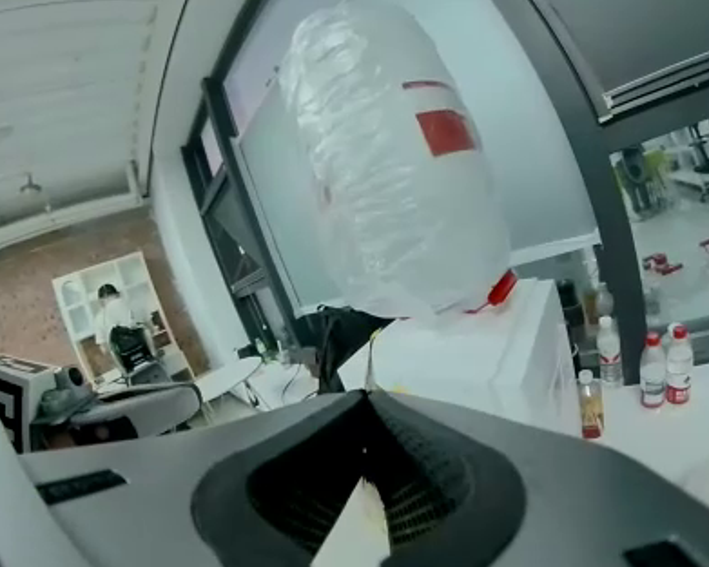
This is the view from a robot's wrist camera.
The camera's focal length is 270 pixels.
Tell me if the surface at 283,216 is nearer to the camera than 0.7 metres. Reply YES or NO.

NO

Tell me if the surface at 126,158 is nearer to the camera than 1.9 metres. Reply YES or NO.

NO

Tell me if the surface at 145,147 is nearer to the camera than 4 metres. Reply YES or NO.

YES

